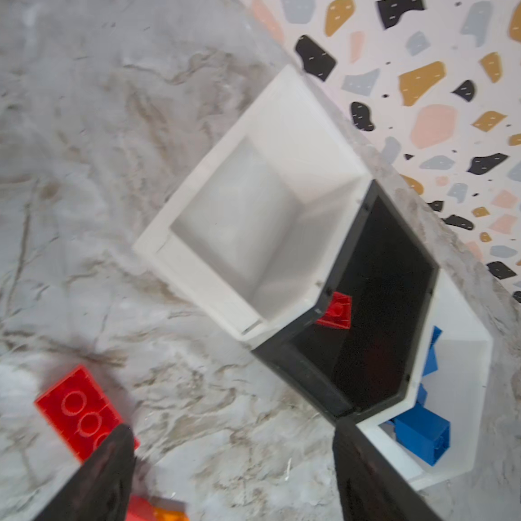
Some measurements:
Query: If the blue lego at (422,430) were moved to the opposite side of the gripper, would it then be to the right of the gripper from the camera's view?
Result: No
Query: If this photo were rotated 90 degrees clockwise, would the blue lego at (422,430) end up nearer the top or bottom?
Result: Bottom
